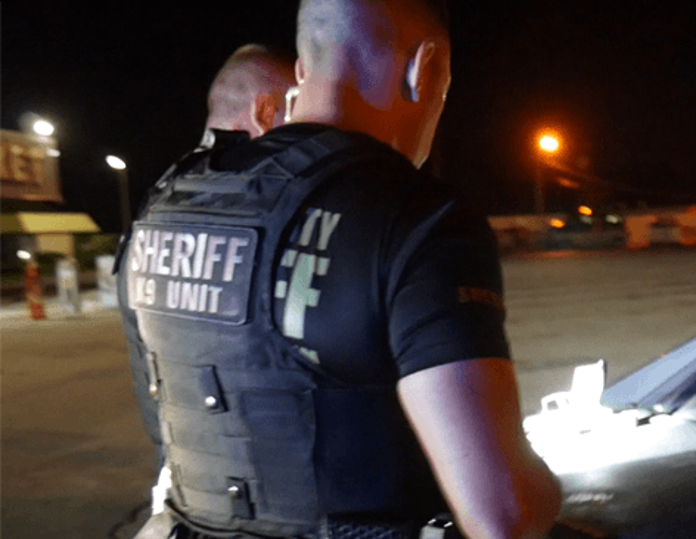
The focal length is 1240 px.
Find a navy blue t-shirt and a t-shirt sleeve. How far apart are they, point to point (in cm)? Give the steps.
Navy blue t-shirt: at (385, 271), depth ≈ 166.1 cm
T-shirt sleeve: at (447, 293), depth ≈ 163.2 cm
Gap in the image plane ≈ 8.6 cm
Depth gap = 166.1 - 163.2 = 2.9 cm
Straight-line distance = √(gap in the image plane² + depth gap²) = √(8.6² + 2.9²) = 9.1 cm
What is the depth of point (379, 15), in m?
1.848
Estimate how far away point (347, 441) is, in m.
1.728
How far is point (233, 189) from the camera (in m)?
1.845
